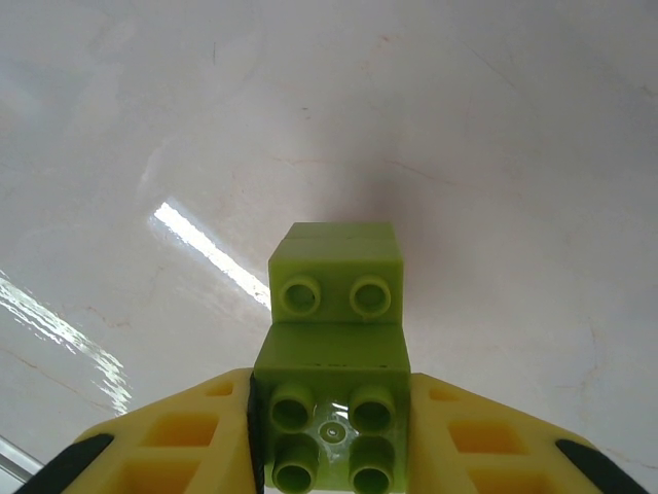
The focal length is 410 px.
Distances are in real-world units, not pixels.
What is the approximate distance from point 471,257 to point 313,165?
0.076 meters

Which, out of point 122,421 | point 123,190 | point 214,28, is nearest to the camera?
point 122,421

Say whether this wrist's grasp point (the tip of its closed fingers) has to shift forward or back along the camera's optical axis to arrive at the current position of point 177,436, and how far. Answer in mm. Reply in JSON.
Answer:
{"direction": "back", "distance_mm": 23}

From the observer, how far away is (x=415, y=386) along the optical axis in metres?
0.083

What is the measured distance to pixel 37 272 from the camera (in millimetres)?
189

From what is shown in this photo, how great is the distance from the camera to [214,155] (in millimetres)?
165

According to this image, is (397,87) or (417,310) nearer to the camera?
(397,87)

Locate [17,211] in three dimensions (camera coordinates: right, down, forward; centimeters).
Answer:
(-14.0, -1.6, 18.0)

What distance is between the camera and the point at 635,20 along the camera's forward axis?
0.138 meters

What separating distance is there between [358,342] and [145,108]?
13.2 centimetres

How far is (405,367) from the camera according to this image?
0.083 metres

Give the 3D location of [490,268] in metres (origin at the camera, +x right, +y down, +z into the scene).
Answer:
(0.069, 0.009, 0.169)

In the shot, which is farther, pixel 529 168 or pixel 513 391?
pixel 513 391

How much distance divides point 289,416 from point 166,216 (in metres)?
0.121

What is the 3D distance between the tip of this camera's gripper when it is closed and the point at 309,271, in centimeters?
2.9

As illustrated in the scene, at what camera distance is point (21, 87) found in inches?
6.44

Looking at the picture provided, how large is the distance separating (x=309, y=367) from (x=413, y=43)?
0.401ft

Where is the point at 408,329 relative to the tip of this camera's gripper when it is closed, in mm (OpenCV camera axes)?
(35, 3, 87)

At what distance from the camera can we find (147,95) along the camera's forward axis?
0.160 metres

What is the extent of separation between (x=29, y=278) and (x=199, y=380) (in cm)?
9.4

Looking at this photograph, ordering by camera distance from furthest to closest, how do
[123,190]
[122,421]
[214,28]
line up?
[123,190] → [214,28] → [122,421]

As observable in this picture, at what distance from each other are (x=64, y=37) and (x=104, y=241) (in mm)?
83

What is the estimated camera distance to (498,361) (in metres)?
0.181

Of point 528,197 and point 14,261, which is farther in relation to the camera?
point 14,261

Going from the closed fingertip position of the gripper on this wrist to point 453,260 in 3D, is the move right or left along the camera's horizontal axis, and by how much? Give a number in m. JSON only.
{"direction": "right", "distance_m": 0.052}

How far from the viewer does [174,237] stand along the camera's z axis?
0.177 meters

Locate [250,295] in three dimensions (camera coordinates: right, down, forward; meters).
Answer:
(-0.035, 0.022, 0.183)
